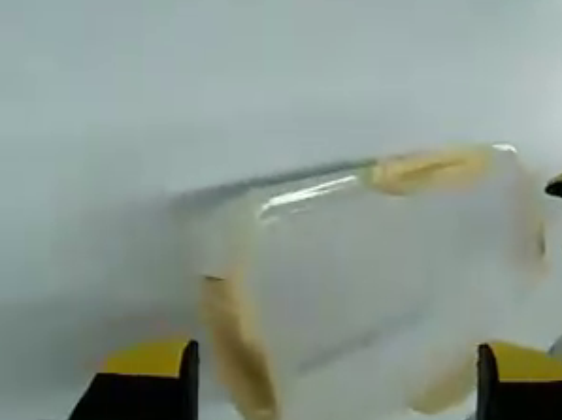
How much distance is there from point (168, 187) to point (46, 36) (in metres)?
0.095

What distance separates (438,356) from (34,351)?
0.254m

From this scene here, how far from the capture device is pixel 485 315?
0.922 ft

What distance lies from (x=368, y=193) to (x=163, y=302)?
0.129 m

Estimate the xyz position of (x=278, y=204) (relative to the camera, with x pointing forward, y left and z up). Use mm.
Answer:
(205, 2, 3)

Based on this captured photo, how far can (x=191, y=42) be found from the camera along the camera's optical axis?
0.598 feet

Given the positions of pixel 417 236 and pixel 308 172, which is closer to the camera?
pixel 308 172

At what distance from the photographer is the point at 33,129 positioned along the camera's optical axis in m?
0.153

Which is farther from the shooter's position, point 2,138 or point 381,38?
point 381,38

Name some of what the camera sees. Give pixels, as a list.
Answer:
- clear container [368, 279]

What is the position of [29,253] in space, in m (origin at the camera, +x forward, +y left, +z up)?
(0.155, 0.115, -0.023)

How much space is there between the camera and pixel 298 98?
0.208 meters

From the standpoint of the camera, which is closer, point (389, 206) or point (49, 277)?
point (49, 277)

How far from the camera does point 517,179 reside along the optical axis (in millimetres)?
296

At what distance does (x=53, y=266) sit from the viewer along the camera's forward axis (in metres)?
0.160

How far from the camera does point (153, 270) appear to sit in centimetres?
18.0

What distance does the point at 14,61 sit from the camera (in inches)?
5.74

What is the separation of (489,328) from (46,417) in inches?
12.37
